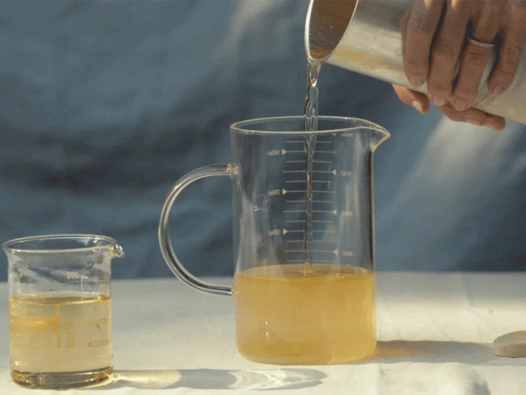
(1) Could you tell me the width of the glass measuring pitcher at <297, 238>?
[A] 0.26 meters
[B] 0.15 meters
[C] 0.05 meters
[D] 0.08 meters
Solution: [B]
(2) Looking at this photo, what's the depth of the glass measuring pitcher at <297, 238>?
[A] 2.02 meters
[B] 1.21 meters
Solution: [B]
